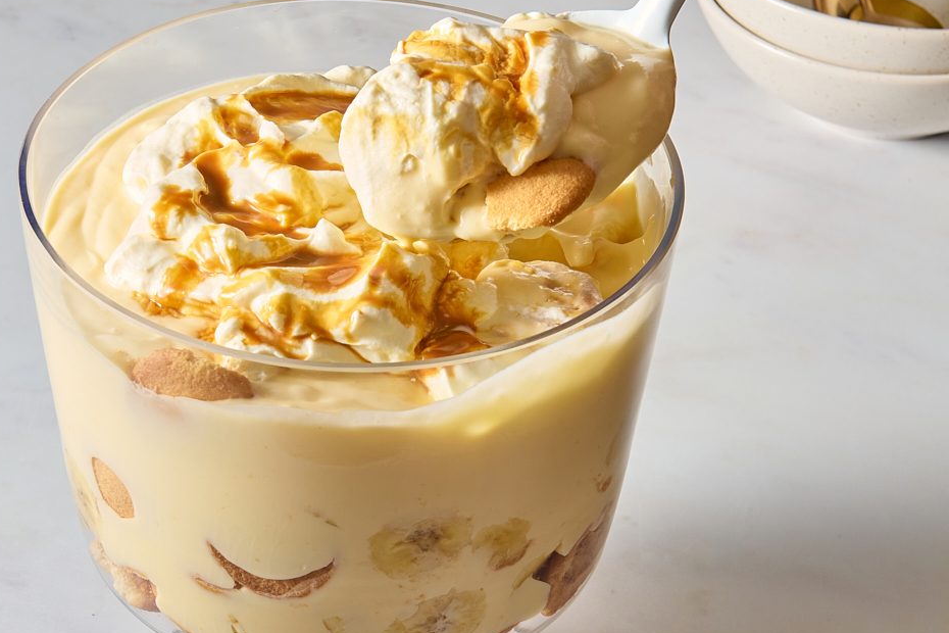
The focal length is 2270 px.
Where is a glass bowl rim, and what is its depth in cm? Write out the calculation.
Position in the image: (302, 362)
Endpoints: (18, 156), (655, 270)
Size in the image = √((655 - 18)² + (270 - 156)²) = 647 px
Physical size ≈ 19.7 cm
Depth = focal length · physical size / size in the image = 2270 · 19.7 / 647 = 69.1 cm
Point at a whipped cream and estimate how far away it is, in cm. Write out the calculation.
Position in the image: (306, 240)
Endpoints: (122, 171), (545, 328)
Size in the image = √((545 - 122)² + (328 - 171)²) = 451 px
Physical size ≈ 14.4 cm
Depth = focal length · physical size / size in the image = 2270 · 14.4 / 451 = 72.5 cm
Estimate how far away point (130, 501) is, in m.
0.72
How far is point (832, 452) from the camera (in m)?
0.96
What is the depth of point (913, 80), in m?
1.09
